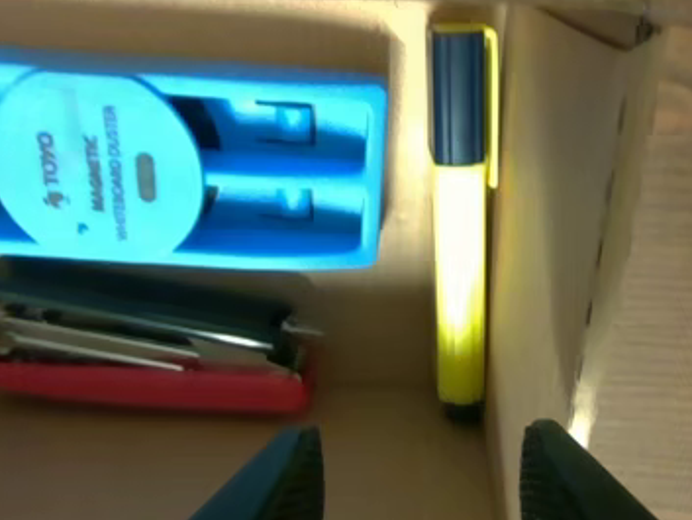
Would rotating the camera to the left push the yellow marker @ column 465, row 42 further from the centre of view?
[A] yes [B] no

A

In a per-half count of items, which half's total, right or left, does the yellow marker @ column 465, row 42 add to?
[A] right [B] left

A

